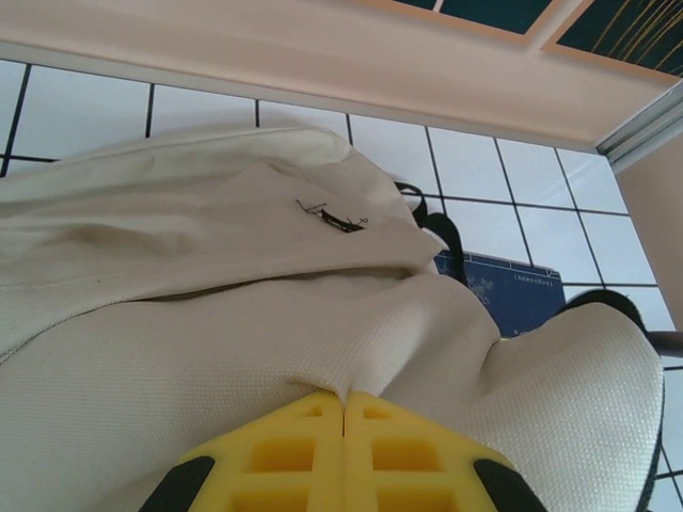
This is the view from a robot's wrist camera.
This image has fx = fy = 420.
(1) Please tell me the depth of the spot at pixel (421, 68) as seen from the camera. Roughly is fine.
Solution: 46 cm
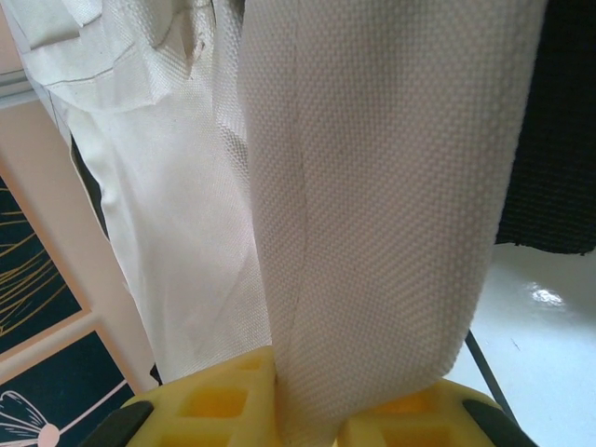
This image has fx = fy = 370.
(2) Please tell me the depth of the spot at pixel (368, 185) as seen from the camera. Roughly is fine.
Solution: 6 cm
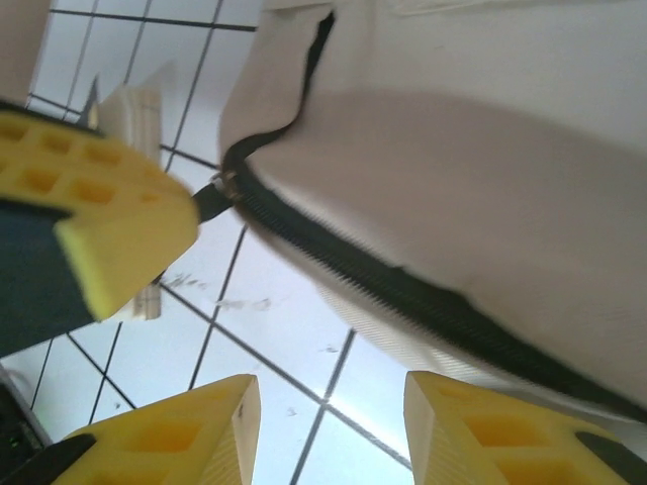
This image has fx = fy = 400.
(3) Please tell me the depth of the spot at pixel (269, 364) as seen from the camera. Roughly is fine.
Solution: 24 cm
